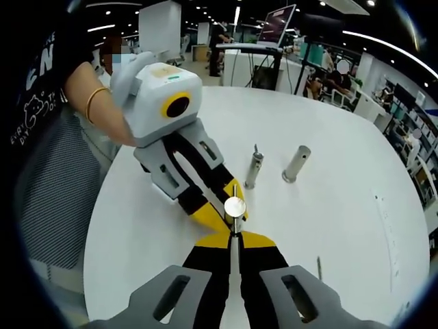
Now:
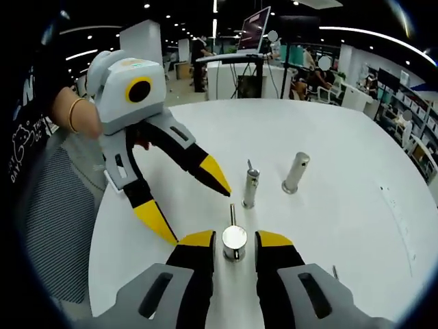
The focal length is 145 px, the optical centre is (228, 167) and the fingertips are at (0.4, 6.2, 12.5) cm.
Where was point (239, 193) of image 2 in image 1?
[242, 173]
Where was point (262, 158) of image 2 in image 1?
[268, 146]
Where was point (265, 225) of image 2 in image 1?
[261, 206]
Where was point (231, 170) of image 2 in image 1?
[238, 152]
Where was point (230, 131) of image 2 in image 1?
[241, 117]
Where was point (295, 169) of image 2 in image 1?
[296, 160]
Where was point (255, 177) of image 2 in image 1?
[259, 159]
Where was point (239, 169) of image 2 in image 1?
[246, 152]
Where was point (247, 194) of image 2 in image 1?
[249, 175]
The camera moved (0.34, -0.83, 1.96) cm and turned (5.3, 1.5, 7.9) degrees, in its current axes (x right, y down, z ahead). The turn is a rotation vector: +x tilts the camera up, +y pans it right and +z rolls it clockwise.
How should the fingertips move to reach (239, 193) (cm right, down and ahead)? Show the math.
Same point in image 1: (242, 173)
Lens distortion: small
With the camera's turn undone = (242, 173) rotated by (-5.3, -1.5, -7.9) degrees = (240, 185)
Shift in y = 185 - 193 = -8 px, too small to triangulate
Depth by eye ≈ 20.6 cm
Right of the camera = (x - centre x) · depth / focal length = (239 - 228) · 20.6 / 145 = 1.6 cm
Down from the camera = (y - centre y) · depth / focal length = (193 - 167) · 20.6 / 145 = 3.7 cm
Offset = (right, down, depth) - fingertips = (1.6, 3.7, 20.6) - (0.4, 6.2, 12.5) = (1.2, -2.5, 8.1) cm
Between the fingers? no
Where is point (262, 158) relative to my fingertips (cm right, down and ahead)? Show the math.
Same point in image 1: (268, 146)
Lens distortion: small
With the camera's turn undone = (268, 146) rotated by (-5.3, -1.5, -7.9) degrees = (261, 155)
Shift in y = 155 - 158 = -3 px, too small to triangulate
Depth by eye ≈ 26.0 cm
Right of the camera = (x - centre x) · depth / focal length = (262 - 228) · 26.0 / 145 = 6.1 cm
Down from the camera = (y - centre y) · depth / focal length = (158 - 167) · 26.0 / 145 = -1.6 cm
Offset = (right, down, depth) - fingertips = (6.1, -1.6, 26.0) - (0.4, 6.2, 12.5) = (5.7, -7.8, 13.5) cm
Between the fingers? no
